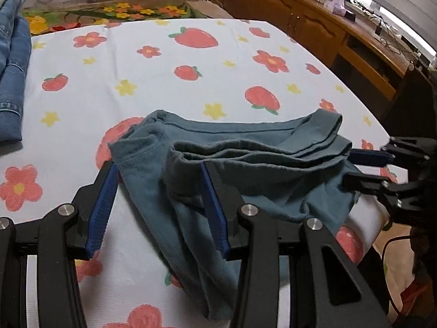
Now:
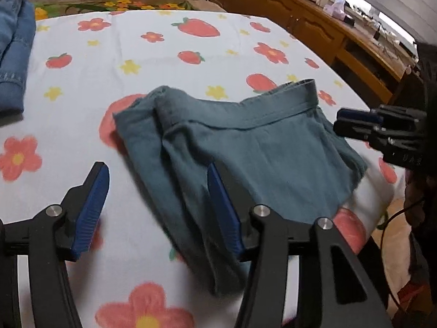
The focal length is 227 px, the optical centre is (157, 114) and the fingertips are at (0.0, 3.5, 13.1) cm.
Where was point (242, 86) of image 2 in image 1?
[240, 102]
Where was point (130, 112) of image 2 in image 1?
[125, 143]
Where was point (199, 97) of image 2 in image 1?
[196, 118]
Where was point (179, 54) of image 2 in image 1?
[176, 69]
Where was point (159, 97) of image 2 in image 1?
[154, 124]
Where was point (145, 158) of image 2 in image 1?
[140, 190]
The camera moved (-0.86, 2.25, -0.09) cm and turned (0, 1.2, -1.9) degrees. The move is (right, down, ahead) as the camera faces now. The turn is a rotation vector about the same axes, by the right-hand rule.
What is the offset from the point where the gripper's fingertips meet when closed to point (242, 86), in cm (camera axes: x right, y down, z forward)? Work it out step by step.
Match in image 1: (240, 102)
Lens distortion: small
Without the rotation = (240, 102) rotated by (0, -1.2, 1.9) degrees = (235, 105)
Parallax in y = 105 - 86 = 19 px
Pixels from centre = 105 - 114 = -9 px
Depth = (focal length * move down - pixels from centre * move ahead) / parallax = (227 * 2.25 - (-9) * (-0.09)) / 19 = (510.75 - 0.81) / 19 = 509.94 / 19 = 26.8 cm
Right of the camera ~ 10.5 cm
Down from the camera ~ -3.4 cm
Offset = (right, down, depth) - fingertips = (10.5, -3.4, 26.8) - (0.0, 3.5, 13.1) = (10.5, -6.9, 13.7) cm
Would closing now pinch that exact spot? no
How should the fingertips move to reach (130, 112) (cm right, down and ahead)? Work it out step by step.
Match in image 1: (125, 143)
Lens distortion: small
Without the rotation = (125, 143) rotated by (0, -1.2, 1.9) degrees = (119, 142)
Parallax in y = 142 - 112 = 30 px
Pixels from centre = 142 - 114 = 28 px
Depth = (focal length * move down - pixels from centre * move ahead) / parallax = (227 * 2.25 - 28 * (-0.09)) / 30 = (510.75 - (-2.52)) / 30 = 513.27 / 30 = 17.1 cm
Right of the camera = (x - centre x) * depth / focal length = (130 - 157) * 17.1 / 227 = -2.0 cm
Down from the camera = (y - centre y) * depth / focal length = (112 - 114) * 17.1 / 227 = -0.2 cm
Offset = (right, down, depth) - fingertips = (-2.0, -0.2, 17.1) - (0.0, 3.5, 13.1) = (-2.0, -3.7, 4.0) cm
Would closing now pinch that exact spot? no
